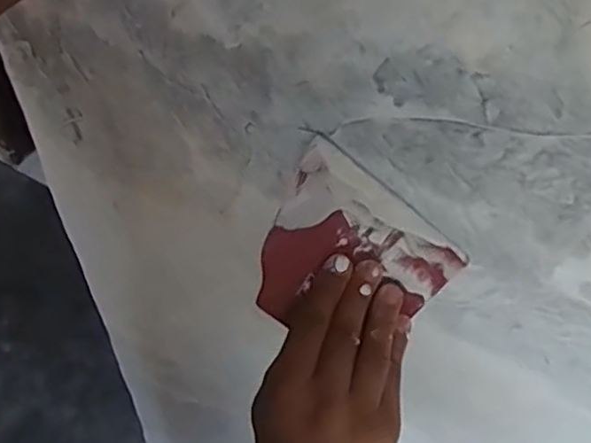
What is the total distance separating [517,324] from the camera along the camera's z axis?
435 mm

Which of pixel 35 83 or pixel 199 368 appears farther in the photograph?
pixel 199 368

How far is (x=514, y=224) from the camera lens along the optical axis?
14.34 inches

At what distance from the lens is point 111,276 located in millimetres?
783

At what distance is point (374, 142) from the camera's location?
14.49 inches

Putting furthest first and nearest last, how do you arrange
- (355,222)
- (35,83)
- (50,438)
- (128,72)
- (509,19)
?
(50,438) > (35,83) > (128,72) > (355,222) > (509,19)

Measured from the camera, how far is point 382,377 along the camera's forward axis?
1.179 ft

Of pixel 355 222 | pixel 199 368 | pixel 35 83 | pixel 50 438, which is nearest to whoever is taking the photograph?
pixel 355 222

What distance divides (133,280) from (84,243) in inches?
3.39

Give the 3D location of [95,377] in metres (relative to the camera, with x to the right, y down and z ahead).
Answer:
(-0.490, 0.383, 1.506)

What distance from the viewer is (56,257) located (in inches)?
62.78

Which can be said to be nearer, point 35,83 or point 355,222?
point 355,222

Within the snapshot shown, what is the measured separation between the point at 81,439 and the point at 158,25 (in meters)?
1.318

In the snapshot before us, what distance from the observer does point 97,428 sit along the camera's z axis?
4.818 ft

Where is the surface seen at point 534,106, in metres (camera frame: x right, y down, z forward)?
(0.113, -0.054, 0.299)

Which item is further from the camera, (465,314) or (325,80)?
(465,314)

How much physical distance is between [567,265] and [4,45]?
44.4 cm

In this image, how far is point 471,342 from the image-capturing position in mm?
478

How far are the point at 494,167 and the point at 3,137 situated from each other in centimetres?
175.3

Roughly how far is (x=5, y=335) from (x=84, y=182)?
1158 millimetres

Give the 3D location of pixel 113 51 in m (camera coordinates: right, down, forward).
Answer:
(-0.126, -0.118, 0.427)

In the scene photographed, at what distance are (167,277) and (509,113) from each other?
0.548 metres

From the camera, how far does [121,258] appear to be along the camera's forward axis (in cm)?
74.5
